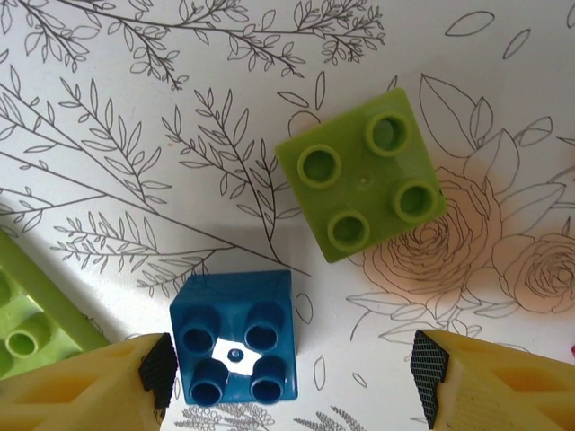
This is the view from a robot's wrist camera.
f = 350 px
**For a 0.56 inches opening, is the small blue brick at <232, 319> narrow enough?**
No

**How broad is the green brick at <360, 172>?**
1.2 inches

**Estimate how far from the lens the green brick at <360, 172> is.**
3.1 inches

